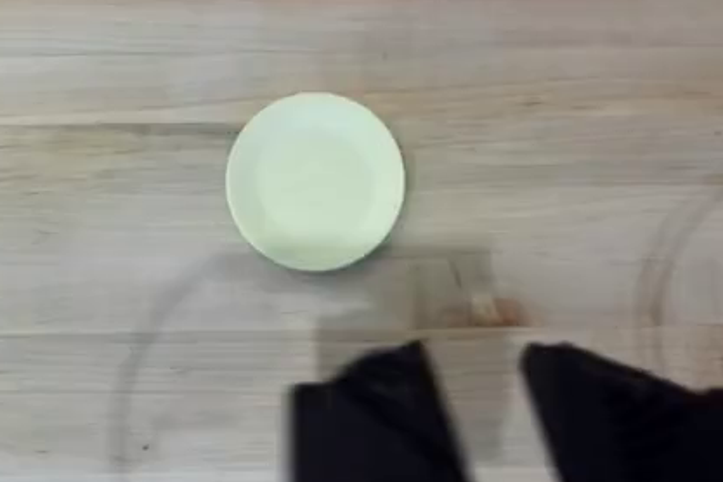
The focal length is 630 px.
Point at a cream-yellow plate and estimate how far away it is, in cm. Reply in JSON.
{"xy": [314, 177], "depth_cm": 41.3}
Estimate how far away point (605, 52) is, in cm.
41.3
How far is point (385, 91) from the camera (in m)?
0.415
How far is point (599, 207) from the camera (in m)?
0.412
